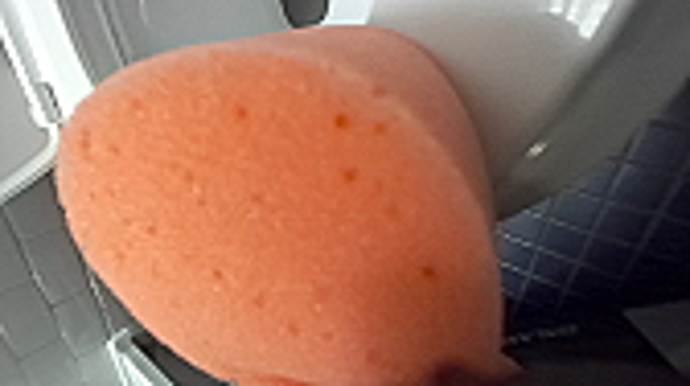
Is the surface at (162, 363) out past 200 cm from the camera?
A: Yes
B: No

B

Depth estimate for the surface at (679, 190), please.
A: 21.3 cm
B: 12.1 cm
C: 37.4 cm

C

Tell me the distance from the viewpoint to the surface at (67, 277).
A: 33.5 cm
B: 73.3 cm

B

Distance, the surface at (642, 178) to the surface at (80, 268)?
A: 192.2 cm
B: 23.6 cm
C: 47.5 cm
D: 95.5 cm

D

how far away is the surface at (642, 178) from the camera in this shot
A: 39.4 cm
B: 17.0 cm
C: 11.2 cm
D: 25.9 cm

A

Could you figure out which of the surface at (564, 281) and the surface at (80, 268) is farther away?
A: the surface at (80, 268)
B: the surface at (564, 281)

A

